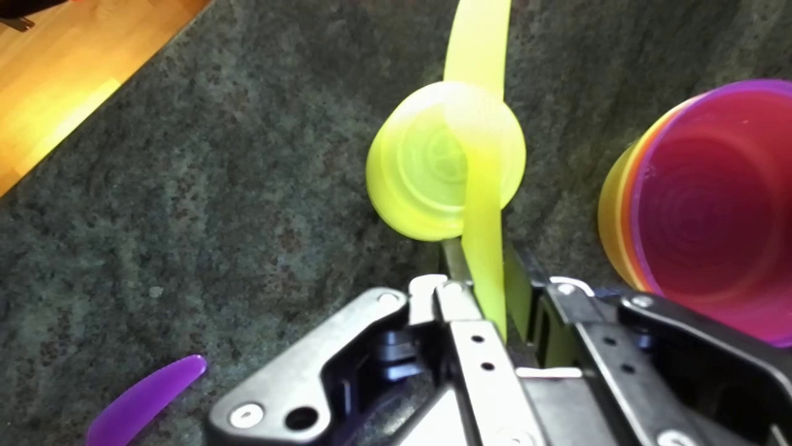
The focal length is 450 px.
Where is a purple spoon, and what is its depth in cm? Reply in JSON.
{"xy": [142, 397], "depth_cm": 25.0}
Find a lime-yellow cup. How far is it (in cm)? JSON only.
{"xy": [442, 159], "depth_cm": 17.5}
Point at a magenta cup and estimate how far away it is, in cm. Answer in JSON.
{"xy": [724, 211], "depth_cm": 24.8}
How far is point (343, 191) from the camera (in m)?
0.255
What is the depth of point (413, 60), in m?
0.256
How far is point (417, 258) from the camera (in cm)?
25.7
